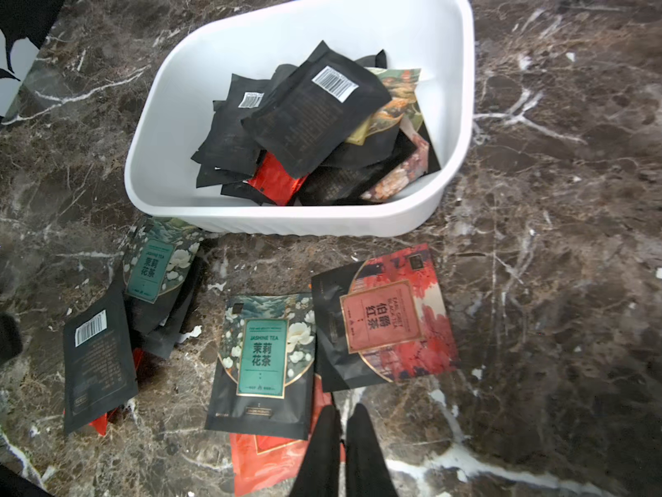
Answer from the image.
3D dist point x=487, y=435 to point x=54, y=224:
0.468 m.
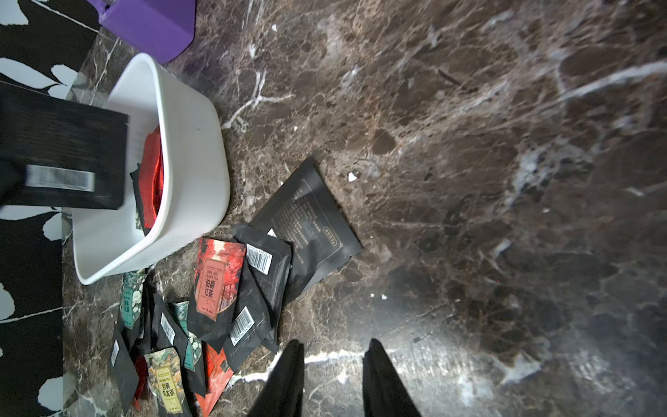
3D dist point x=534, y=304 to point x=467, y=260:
0.033 m.
